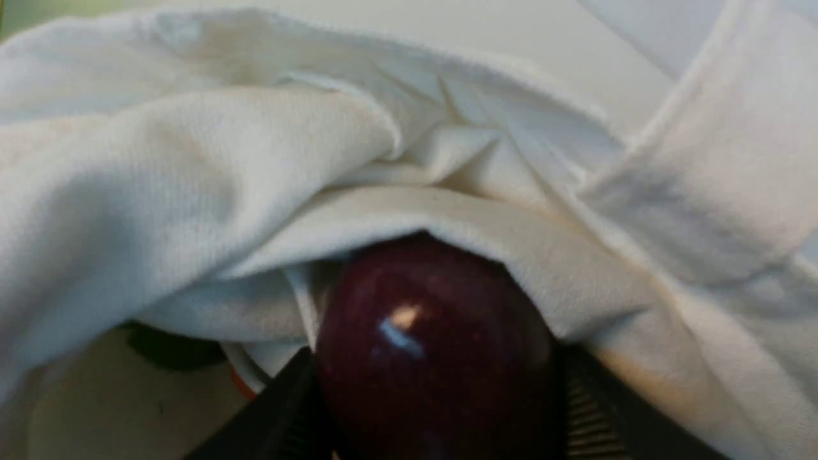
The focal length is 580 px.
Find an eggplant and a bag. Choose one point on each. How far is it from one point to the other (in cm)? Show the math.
Eggplant: at (434, 345), depth ~ 8.8 cm
Bag: at (192, 178), depth ~ 9.7 cm
Difference in the image plane ~ 4.8 cm
Depth difference = 9.7 - 8.8 = 0.9 cm
Total distance = sqrt(difference in the image plane**2 + depth difference**2) = sqrt(4.8**2 + 0.9**2) = 4.9 cm
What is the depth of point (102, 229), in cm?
9.4
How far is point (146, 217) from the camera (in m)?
0.10
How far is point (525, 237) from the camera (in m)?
0.10
